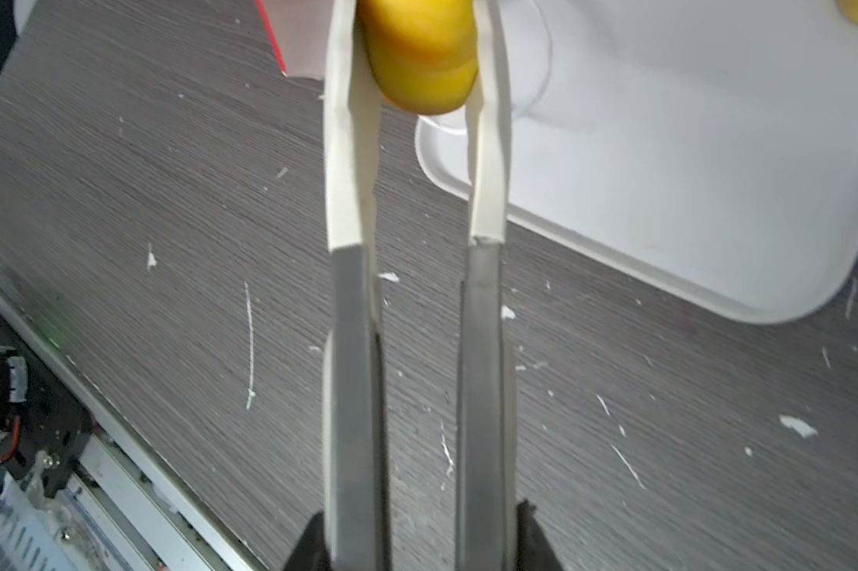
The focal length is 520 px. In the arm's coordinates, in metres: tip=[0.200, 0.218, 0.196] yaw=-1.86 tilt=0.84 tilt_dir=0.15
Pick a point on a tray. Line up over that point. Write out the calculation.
Tray: pixel (711, 140)
Where the gripper would land: (417, 538)
Gap right in the picture ≈ 0.075 m
Gap up in the picture ≈ 0.136 m
Picture right, in the arm's axes = (cos(yaw), sin(yaw)) = (cos(-1.86), sin(-1.86)) = (-0.285, -0.958)
Picture up, in the arm's axes = (-sin(yaw), cos(yaw)) = (0.958, -0.285)
Move = gap right * picture right + gap up * picture up = 0.075 * (-0.285, -0.958) + 0.136 * (0.958, -0.285) = (0.109, -0.111) m
Target = tip + move = (0.200, 0.218) + (0.109, -0.111) = (0.309, 0.107) m
Length of the move = sqrt(0.109^2 + (-0.111)^2) = 0.156 m
Lined up before the move (within 0.02 m)? 0.156 >= 0.02, so no
